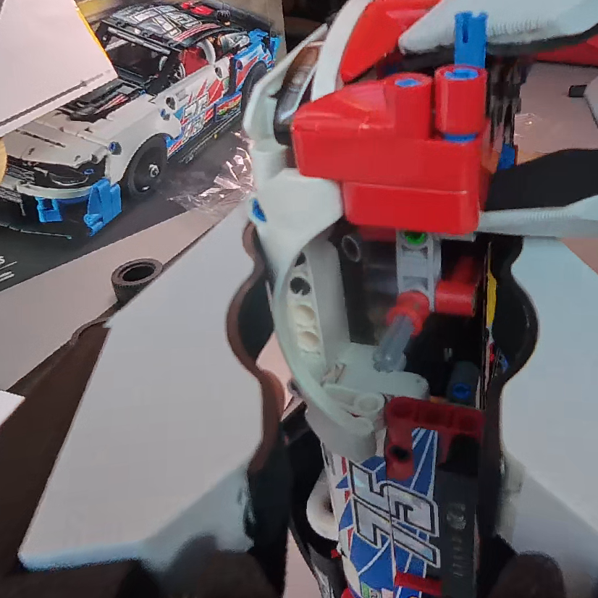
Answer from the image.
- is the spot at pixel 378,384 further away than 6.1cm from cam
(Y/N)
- Y.
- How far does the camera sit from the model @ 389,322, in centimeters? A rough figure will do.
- 12cm.
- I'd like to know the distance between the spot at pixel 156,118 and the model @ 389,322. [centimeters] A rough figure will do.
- 52cm.
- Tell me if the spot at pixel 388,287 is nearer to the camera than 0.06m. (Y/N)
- N.
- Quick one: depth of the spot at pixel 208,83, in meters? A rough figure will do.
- 0.60m.
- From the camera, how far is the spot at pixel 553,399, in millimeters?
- 77mm.
